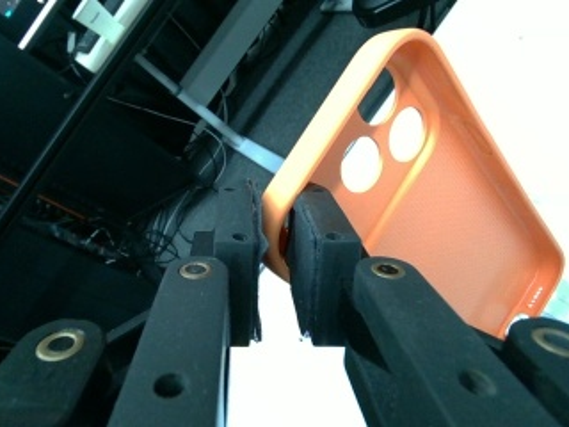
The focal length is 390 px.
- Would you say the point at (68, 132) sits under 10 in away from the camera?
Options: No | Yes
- No
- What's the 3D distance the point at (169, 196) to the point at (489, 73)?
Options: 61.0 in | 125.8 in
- 61.0 in
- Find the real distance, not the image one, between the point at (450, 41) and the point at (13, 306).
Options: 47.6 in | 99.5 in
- 47.6 in
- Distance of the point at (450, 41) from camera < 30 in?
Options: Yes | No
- Yes
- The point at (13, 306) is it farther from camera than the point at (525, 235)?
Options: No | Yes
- Yes
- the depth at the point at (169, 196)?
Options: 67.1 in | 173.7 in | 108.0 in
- 67.1 in
